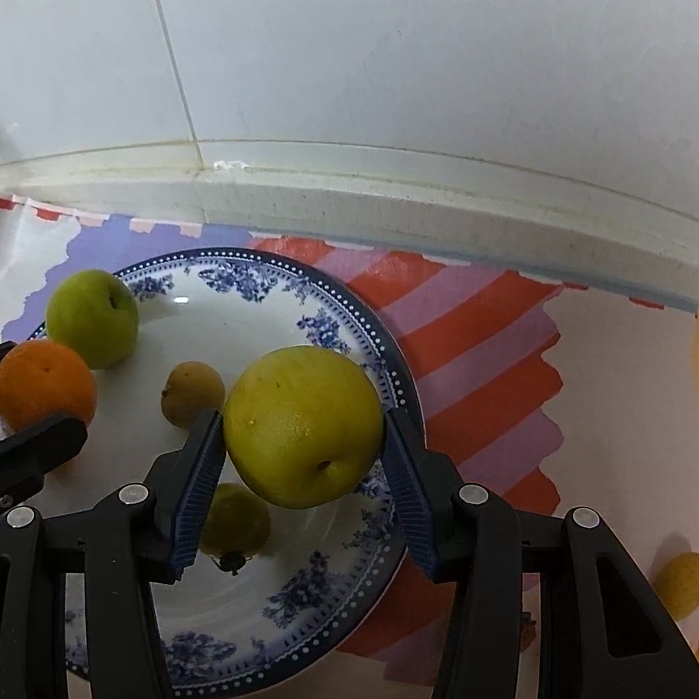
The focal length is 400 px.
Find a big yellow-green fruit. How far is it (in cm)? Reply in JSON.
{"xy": [302, 412], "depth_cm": 9.8}
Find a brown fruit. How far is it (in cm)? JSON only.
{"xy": [193, 385], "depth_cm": 15.0}
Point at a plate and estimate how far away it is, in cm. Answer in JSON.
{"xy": [237, 635], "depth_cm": 9.8}
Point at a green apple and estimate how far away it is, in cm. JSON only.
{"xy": [93, 312], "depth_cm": 16.3}
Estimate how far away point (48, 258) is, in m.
0.265
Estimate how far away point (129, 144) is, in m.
0.233
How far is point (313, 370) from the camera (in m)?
0.107
